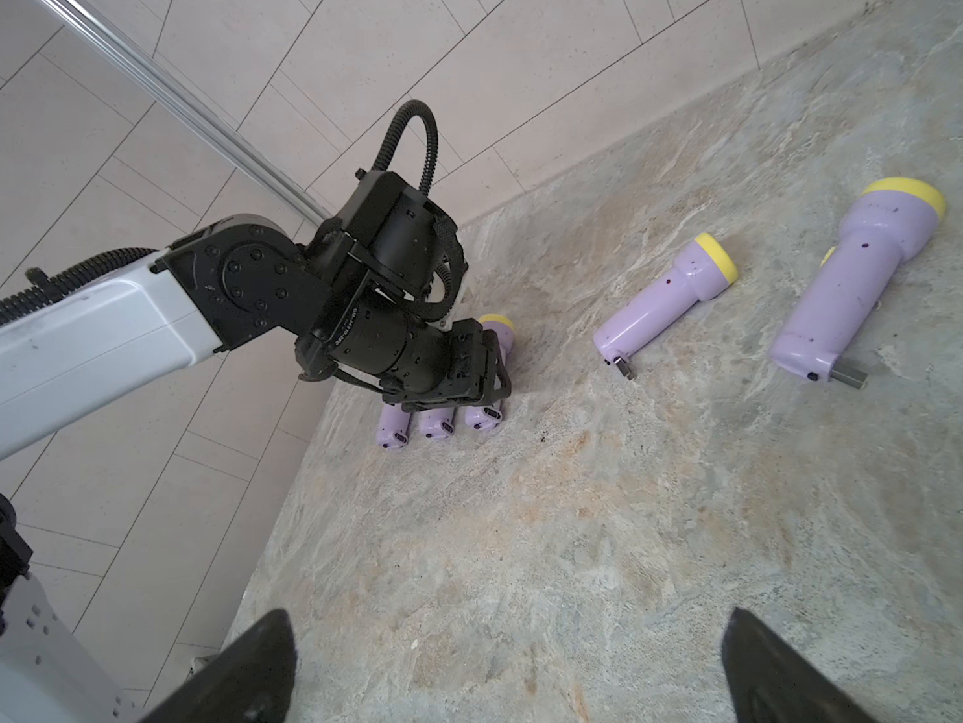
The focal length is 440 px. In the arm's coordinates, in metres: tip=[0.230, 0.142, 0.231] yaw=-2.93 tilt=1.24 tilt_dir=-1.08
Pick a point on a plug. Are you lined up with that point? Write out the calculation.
Plug: pixel (626, 370)
Going straight down, the gripper lands at: (771, 707)
Gap right in the image ≈ -0.036 m
Gap up in the image ≈ 0.227 m
Image right, in the arm's axes = (cos(yaw), sin(yaw)) = (cos(-2.93), sin(-2.93)) = (-0.978, -0.210)
Image up, in the arm's axes = (-sin(yaw), cos(yaw)) = (0.210, -0.978)
Move = gap right × image right + gap up × image up = -0.036 × (-0.978, -0.210) + 0.227 × (0.210, -0.978) = (0.083, -0.214) m
New position = tip + move = (0.230, 0.142) + (0.083, -0.214) = (0.313, -0.072) m
Distance to move = √(0.083² + (-0.214)²) = 0.230 m
Lined up (within 0.02 m)? 0.230 ≥ 0.02, so no
